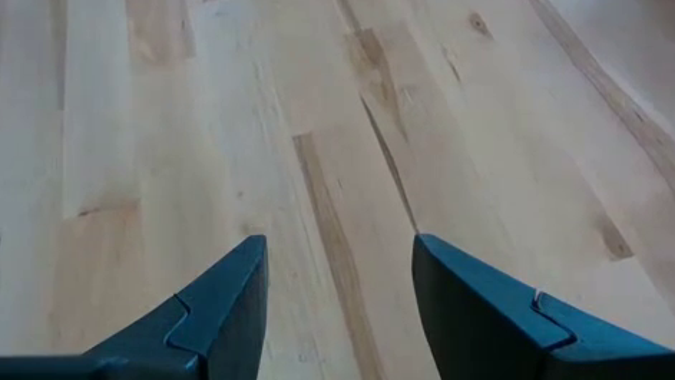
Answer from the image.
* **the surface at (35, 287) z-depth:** 8.6 inches.
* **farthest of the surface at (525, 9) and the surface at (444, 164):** The surface at (525, 9).
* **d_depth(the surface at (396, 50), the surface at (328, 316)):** 2.8 inches.
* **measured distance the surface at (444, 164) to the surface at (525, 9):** 4.9 inches.
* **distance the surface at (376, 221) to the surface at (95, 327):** 5.5 inches.
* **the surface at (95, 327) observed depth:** 8.1 inches.
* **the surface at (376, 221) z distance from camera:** 8.9 inches.
